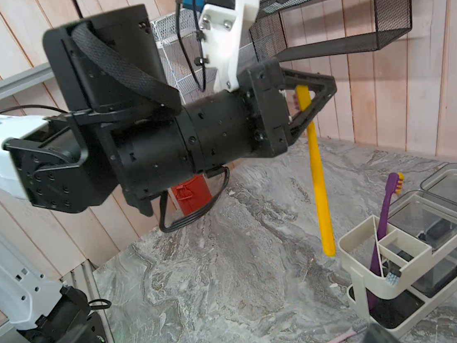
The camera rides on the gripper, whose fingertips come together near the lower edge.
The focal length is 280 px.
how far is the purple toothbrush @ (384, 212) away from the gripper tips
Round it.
34 centimeters
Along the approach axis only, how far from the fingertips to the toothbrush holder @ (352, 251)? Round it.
24 centimeters
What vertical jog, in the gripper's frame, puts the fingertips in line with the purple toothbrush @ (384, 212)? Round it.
11 centimeters down
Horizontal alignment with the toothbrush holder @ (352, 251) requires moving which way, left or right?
right
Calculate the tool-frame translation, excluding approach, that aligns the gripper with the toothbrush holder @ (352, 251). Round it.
16 centimeters to the right / 16 centimeters down
